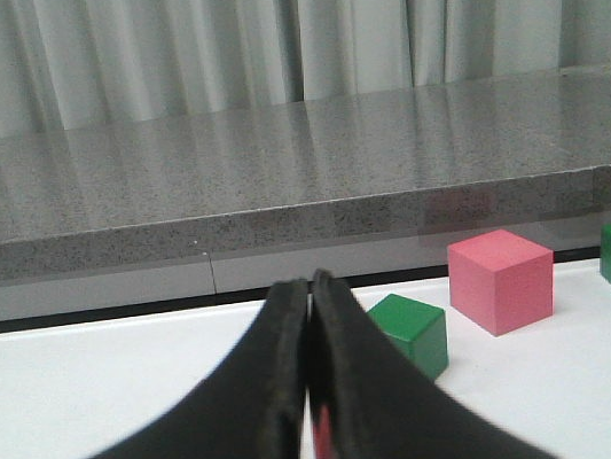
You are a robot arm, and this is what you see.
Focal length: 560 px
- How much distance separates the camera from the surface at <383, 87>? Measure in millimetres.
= 1133
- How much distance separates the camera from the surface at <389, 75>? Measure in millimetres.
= 1122
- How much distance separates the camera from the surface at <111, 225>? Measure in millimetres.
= 547
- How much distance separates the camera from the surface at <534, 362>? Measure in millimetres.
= 436
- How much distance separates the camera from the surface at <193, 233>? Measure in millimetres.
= 544
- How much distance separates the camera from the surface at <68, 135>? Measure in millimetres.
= 1062
